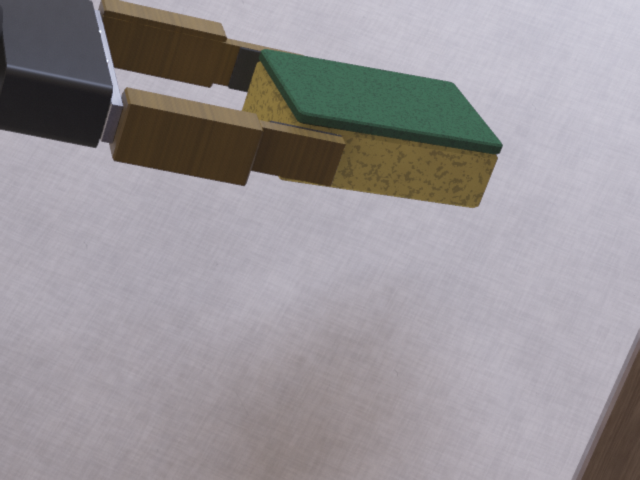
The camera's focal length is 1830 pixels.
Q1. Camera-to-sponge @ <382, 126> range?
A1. 87.1 cm.

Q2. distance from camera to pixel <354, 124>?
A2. 86.5 cm.

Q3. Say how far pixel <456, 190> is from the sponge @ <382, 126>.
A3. 5.8 cm.

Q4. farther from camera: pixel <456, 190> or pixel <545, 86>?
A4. Pixel <545, 86>.

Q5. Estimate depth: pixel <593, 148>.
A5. 102.7 cm.

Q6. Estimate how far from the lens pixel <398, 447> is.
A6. 93.5 cm.

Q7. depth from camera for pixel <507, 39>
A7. 107.0 cm.

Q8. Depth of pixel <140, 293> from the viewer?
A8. 98.9 cm.

